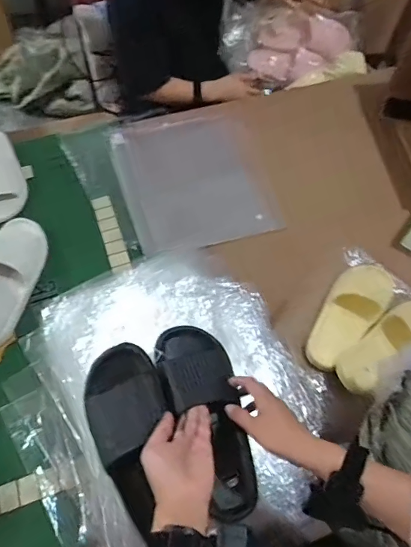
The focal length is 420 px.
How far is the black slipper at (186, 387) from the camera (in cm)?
59.0
